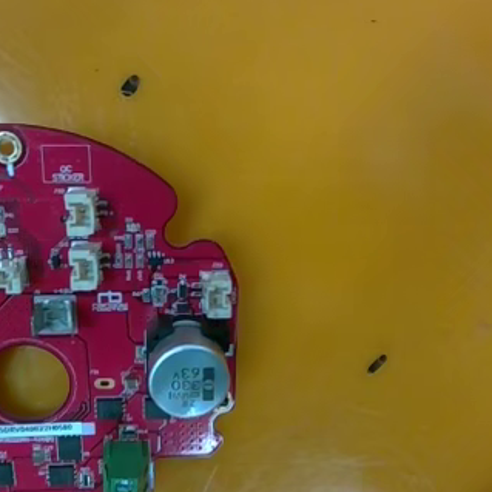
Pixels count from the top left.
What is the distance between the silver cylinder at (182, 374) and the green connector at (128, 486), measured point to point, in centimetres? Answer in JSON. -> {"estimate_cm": 2.9}
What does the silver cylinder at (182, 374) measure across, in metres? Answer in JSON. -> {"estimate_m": 0.016}
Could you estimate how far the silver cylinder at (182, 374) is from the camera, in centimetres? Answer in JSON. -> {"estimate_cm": 11.6}
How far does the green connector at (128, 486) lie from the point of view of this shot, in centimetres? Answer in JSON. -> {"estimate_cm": 12.6}
